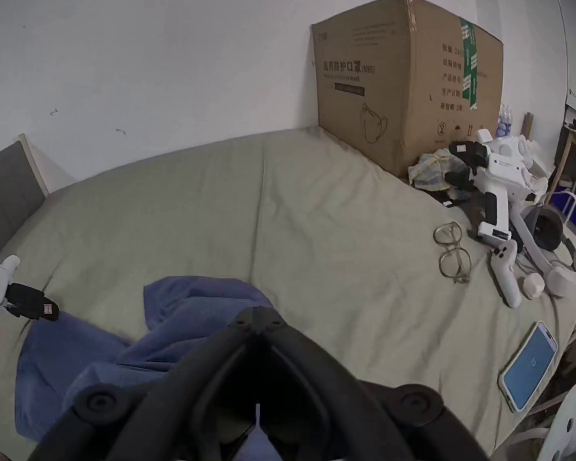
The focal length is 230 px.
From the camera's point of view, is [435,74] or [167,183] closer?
[435,74]

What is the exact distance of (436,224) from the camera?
0.417m

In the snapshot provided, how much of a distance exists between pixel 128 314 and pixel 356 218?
1.445 ft

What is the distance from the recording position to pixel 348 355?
0.243m

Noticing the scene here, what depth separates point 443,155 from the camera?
0.515 m

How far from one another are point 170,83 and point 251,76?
0.345 metres

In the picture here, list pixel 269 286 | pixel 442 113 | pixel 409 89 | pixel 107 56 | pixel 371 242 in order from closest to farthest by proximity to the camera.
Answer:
1. pixel 269 286
2. pixel 371 242
3. pixel 409 89
4. pixel 442 113
5. pixel 107 56

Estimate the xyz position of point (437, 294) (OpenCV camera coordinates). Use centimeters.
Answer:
(23.0, 9.9, 29.7)

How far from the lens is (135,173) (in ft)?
2.429

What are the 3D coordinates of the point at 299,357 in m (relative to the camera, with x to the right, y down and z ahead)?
(0.005, 0.044, 0.073)

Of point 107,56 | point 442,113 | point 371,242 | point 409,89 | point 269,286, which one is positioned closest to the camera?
point 269,286

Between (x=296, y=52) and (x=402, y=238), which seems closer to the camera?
(x=402, y=238)

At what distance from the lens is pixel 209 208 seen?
499mm

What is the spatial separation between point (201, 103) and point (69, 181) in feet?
2.677

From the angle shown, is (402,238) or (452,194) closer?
(402,238)

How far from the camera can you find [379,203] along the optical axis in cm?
48.3

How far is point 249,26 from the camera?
0.672 meters

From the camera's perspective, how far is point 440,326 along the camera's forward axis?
25.6cm

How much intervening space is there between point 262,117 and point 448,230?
0.859 meters

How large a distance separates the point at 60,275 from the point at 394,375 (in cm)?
63.9

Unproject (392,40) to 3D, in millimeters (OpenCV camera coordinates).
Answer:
(282, -462, 402)

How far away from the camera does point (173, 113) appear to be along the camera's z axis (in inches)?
31.55

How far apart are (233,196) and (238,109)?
57.1 cm
